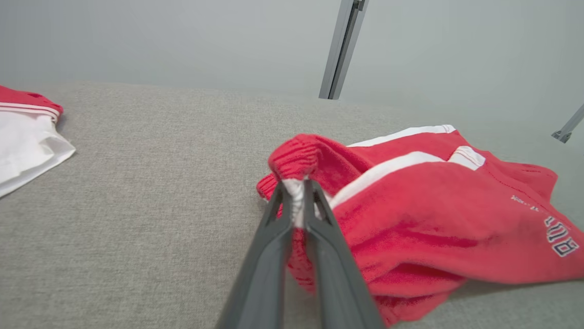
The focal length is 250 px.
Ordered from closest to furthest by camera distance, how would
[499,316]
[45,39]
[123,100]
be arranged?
[499,316], [123,100], [45,39]

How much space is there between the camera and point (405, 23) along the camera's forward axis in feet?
1.904

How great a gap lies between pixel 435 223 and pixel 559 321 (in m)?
0.134

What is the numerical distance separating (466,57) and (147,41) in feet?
2.621

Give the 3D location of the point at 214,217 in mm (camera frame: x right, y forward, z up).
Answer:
(-54, 181, -37)

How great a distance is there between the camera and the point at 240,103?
327mm

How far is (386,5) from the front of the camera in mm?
549

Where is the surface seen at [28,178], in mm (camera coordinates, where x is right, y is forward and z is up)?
(-188, 180, -10)

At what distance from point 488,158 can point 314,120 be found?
21.3 cm

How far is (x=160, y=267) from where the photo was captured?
0.496ft

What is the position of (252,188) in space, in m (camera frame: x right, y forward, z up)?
(-0.032, 0.207, -0.019)

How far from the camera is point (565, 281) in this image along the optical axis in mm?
190

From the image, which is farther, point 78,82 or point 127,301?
point 78,82

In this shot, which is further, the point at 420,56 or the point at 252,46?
the point at 420,56

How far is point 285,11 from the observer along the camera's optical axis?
1.718 ft

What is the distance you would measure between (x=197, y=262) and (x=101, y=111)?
211 millimetres

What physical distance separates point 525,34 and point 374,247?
0.889m

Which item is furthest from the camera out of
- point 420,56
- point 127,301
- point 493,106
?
point 493,106

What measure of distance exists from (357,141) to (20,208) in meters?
0.285

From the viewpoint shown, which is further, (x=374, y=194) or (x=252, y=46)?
(x=252, y=46)

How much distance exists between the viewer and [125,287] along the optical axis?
0.141 m

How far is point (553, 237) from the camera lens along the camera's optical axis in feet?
0.575

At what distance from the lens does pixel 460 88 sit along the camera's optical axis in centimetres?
72.5
